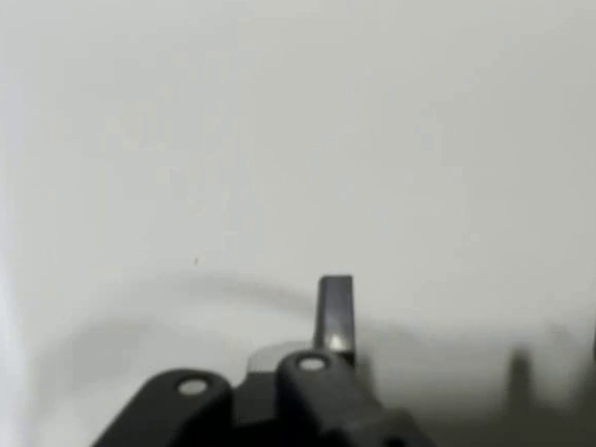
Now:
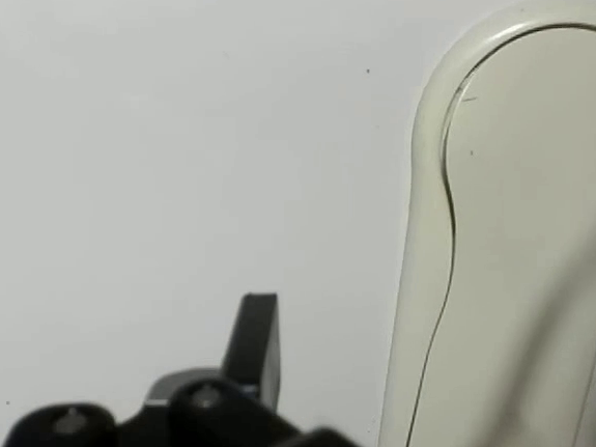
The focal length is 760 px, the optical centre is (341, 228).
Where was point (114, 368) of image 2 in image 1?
[332, 184]
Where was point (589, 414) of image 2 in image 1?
out of view
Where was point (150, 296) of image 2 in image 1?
[366, 64]
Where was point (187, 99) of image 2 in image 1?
out of view
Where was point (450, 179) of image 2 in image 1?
out of view
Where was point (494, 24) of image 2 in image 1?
out of view
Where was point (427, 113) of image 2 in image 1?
out of view
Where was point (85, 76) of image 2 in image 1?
out of view
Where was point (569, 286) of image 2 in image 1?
out of view
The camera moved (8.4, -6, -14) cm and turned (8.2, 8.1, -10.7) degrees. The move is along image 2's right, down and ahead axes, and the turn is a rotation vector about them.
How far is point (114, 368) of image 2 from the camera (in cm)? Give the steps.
Same point in image 1: (332, 184)
Lens distortion: small
With the camera's turn undone = (332, 184) rotated by (-8.2, -8.1, 10.7) degrees = (222, 282)
Shift in x = 222 − 114 = 108 px
Pixels from centre = 222 − 341 = -119 px
Depth = (focal length × move right − pixels from centre × move ahead) ÷ shift = (760 × 8.4 − (-119) × (-14)) ÷ 108 = (6384 − 1666) ÷ 108 = 4718 ÷ 108 = 43.7 cm
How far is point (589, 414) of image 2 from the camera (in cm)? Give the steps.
Same point in image 1: out of view, so can't triangulate
Depth ≈ 46.2 cm
